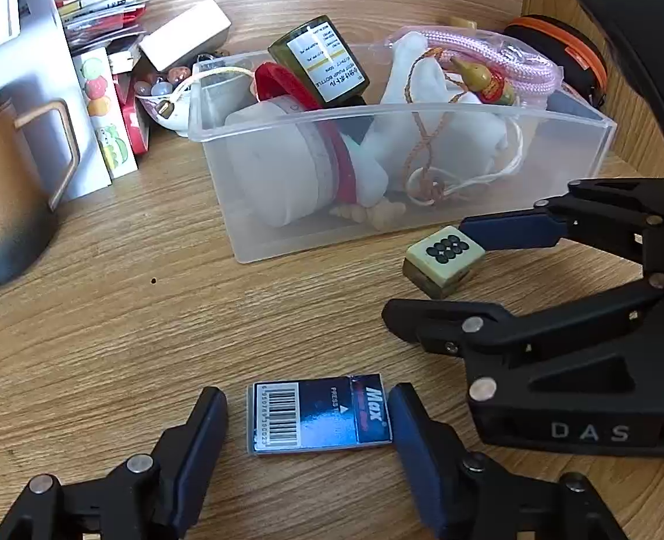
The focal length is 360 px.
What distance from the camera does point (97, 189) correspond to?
0.235m

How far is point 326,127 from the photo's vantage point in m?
0.133

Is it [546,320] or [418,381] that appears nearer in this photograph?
[546,320]

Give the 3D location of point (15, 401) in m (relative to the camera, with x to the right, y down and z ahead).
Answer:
(-0.150, 0.058, 0.110)

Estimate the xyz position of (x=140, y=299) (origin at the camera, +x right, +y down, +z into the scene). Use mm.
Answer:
(-93, 13, 157)

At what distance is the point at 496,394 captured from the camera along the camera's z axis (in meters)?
0.076

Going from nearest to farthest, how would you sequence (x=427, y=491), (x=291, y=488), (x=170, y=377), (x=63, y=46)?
1. (x=427, y=491)
2. (x=291, y=488)
3. (x=170, y=377)
4. (x=63, y=46)

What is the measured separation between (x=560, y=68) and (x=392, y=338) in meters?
0.193

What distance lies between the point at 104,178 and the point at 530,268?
0.302 meters

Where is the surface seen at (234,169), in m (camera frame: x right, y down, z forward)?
(-0.038, -0.040, 0.133)

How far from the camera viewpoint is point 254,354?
0.453 feet

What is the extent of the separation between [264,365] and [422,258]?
8.3 centimetres

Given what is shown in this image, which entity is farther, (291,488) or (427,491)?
(291,488)

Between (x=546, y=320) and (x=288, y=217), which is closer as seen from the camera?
(x=546, y=320)

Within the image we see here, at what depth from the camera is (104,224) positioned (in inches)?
7.93

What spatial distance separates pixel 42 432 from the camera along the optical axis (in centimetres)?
10.3

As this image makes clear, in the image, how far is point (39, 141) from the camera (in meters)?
0.173

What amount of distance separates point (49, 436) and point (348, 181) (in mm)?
174

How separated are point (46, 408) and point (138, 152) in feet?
0.685

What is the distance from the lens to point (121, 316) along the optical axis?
149mm

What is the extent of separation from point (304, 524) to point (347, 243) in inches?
5.29

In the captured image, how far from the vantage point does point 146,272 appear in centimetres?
17.1

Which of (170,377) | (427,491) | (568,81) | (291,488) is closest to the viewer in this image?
(427,491)
